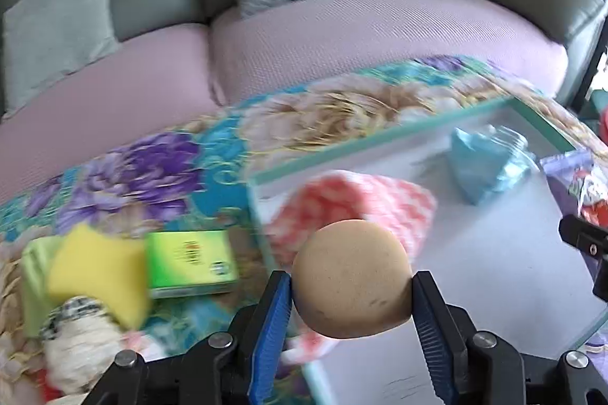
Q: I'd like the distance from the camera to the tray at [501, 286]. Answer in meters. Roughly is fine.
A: 0.21 meters
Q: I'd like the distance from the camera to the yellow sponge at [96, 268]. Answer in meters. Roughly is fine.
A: 0.19 meters
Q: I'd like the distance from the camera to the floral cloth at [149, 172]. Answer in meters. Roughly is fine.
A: 0.30 meters
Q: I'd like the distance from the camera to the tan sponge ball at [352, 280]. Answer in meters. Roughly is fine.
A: 0.12 meters
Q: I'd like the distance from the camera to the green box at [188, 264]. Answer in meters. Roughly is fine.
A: 0.20 meters
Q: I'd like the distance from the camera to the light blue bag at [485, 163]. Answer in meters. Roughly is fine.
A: 0.23 meters
